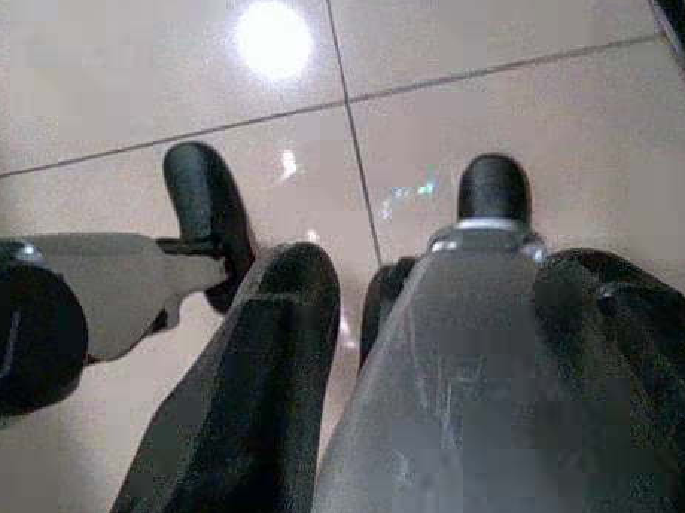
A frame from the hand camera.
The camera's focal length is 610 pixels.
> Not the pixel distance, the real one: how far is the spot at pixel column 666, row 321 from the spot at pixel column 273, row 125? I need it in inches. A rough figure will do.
Estimated: 23 inches.
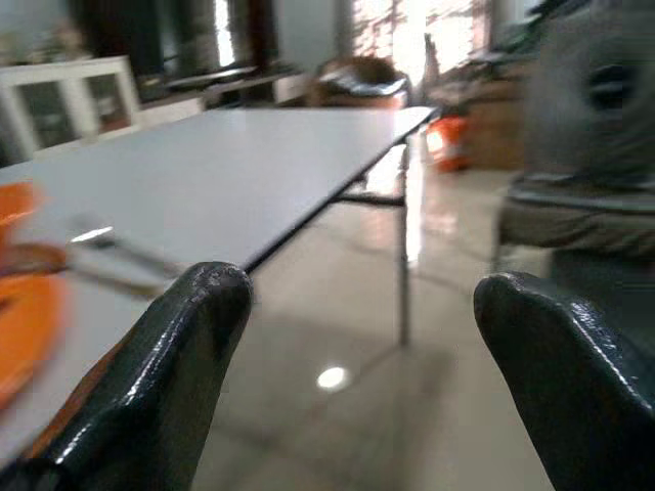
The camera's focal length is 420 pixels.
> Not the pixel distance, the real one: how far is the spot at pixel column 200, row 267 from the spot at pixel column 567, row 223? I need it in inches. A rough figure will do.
Estimated: 43 inches.
